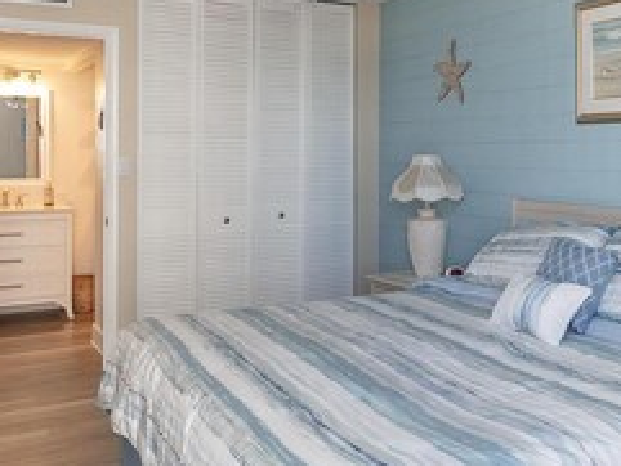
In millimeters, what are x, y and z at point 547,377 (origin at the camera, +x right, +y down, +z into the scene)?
(741, 443, 2422)

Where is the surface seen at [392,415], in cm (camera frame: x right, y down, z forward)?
(23, 48, 217)

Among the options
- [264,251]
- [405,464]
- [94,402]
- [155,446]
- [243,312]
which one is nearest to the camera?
[405,464]

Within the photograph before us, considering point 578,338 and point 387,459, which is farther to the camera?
point 578,338

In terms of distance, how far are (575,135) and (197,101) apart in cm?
260

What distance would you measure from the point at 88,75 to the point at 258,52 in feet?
7.73

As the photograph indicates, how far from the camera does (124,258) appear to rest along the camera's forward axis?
17.3 feet

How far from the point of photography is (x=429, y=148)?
5.20 metres

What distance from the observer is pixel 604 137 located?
145 inches

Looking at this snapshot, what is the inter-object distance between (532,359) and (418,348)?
1.31 feet

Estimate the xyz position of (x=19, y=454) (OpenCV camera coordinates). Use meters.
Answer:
(-1.27, 0.97, 3.97)

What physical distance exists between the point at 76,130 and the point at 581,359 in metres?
5.95

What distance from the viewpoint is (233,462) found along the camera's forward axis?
208 cm

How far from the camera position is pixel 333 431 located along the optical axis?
6.90 ft

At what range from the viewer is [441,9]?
16.2 feet

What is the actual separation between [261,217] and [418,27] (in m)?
1.72

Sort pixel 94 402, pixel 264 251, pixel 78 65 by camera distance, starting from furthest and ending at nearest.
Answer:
pixel 78 65 > pixel 264 251 > pixel 94 402

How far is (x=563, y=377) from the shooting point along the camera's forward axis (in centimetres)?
241

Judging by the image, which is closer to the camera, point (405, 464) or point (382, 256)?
point (405, 464)

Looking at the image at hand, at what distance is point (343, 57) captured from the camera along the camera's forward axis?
5.68m

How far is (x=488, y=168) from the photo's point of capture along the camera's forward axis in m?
4.60

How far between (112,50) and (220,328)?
2.53 metres

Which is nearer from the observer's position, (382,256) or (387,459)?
(387,459)
